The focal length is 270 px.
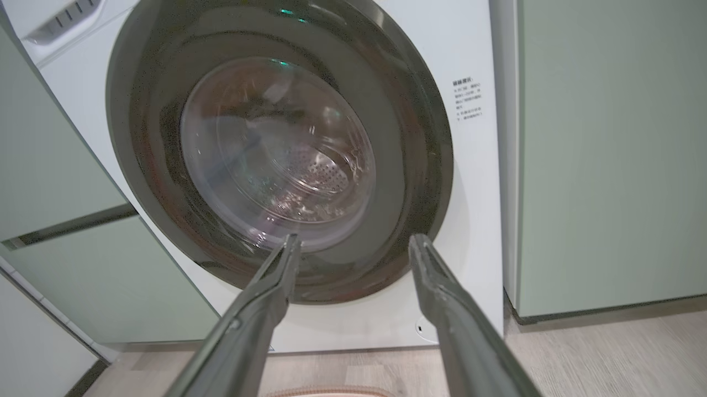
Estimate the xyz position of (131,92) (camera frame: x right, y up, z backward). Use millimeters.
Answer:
(-295, 139, -355)

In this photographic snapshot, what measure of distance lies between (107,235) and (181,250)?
219 mm

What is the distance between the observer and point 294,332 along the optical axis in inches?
24.33

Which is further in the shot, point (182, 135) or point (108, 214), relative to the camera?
point (108, 214)

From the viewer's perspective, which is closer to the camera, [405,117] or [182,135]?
[405,117]

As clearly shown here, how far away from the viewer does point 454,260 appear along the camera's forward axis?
17.84 inches

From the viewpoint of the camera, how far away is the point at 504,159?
0.382 meters

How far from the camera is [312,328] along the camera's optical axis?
599 mm

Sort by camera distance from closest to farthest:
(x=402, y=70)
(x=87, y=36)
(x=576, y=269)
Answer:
(x=402, y=70)
(x=87, y=36)
(x=576, y=269)

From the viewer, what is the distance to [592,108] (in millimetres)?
329

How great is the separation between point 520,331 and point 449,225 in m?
0.362

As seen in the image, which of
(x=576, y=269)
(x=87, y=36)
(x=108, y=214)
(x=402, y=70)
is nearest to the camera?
(x=402, y=70)

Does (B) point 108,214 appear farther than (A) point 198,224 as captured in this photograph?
Yes

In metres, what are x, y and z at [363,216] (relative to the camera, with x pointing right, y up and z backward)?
(0.018, -0.032, -0.426)

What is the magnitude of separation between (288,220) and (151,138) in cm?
24.2

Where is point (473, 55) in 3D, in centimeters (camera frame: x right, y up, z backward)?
(14.1, 16.4, -31.2)

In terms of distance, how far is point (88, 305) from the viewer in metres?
0.725

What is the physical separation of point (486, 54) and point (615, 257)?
401 millimetres

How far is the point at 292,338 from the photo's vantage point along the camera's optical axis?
0.632 m

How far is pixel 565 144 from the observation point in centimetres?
35.4

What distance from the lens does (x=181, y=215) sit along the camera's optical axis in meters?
0.462

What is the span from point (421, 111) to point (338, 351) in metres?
0.604

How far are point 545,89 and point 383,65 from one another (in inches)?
8.11
